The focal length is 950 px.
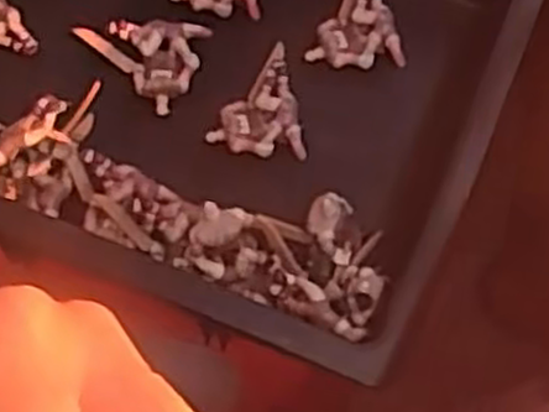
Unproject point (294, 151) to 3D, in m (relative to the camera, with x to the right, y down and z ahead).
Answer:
(0.013, -0.033, 0.585)

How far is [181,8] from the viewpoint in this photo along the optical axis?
63.8 cm

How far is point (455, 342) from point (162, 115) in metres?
0.481

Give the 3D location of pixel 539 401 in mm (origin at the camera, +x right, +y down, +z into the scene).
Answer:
(253, 186, 908)

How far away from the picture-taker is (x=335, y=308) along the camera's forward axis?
504mm

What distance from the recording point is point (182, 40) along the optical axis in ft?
2.005

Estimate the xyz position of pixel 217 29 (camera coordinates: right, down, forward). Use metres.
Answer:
(-0.038, -0.116, 0.627)

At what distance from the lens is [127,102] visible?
2.010 feet

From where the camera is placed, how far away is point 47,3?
25.33 inches

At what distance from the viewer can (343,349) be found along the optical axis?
46.4 cm

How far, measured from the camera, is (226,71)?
2.013ft

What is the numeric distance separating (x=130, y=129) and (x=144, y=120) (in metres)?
0.010

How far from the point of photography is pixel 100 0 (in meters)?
0.650

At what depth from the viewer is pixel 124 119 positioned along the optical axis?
2.007ft
